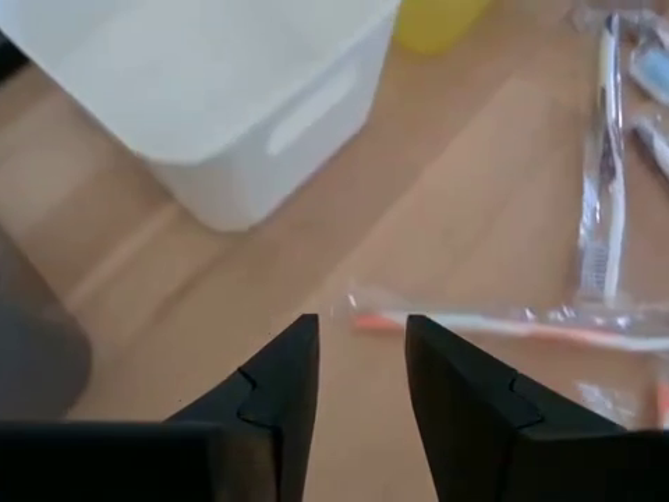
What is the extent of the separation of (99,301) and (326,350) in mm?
117

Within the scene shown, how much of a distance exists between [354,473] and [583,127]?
0.223m

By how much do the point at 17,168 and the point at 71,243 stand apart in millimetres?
65

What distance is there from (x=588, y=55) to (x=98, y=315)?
0.320m

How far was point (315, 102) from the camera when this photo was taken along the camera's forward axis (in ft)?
0.626

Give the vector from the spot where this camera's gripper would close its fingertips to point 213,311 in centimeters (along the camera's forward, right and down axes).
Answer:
(11.0, -6.6, 1.0)

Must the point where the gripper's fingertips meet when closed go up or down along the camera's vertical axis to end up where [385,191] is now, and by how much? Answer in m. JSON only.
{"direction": "up", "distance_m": 0.052}

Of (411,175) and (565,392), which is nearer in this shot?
(565,392)

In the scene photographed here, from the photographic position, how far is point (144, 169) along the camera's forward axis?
9.92 inches

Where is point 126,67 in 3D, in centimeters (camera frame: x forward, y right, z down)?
(27.3, -12.9, -11.3)

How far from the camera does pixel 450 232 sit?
236 millimetres

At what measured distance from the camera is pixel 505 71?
277 mm

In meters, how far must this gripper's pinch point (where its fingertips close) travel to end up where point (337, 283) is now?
0.116

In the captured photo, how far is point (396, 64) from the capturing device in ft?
0.918

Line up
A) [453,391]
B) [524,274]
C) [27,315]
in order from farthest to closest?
[524,274], [27,315], [453,391]

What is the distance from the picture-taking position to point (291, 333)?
9.2cm

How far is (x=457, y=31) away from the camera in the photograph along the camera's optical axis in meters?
0.281

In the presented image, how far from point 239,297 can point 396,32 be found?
0.190 meters

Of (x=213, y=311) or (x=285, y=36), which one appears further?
(x=285, y=36)

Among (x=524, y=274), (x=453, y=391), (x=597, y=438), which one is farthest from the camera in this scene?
(x=524, y=274)

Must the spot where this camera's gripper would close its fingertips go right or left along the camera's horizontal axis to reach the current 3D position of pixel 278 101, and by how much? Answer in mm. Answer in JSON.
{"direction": "left", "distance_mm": 28}

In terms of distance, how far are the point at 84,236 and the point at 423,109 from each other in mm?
202

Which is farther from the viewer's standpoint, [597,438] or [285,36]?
[285,36]

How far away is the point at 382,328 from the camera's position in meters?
0.214

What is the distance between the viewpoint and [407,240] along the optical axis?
23.4cm

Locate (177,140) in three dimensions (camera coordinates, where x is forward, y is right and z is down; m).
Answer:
(0.253, -0.089, -0.063)

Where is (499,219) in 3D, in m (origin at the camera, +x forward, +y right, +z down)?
(0.239, 0.086, -0.016)
